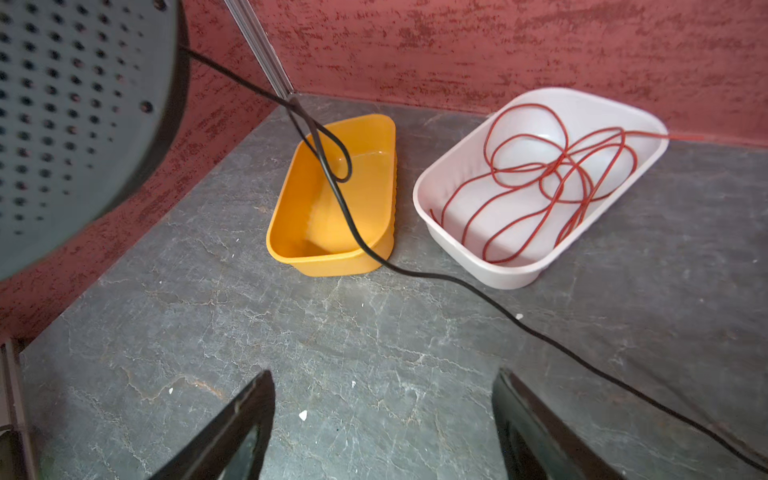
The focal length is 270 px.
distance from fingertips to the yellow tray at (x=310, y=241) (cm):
33.0
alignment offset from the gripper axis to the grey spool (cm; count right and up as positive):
[-8.5, +9.2]
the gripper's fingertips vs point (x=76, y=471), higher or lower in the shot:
higher
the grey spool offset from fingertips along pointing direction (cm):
3.3
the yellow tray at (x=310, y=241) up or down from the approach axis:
down
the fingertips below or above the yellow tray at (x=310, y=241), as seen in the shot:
below
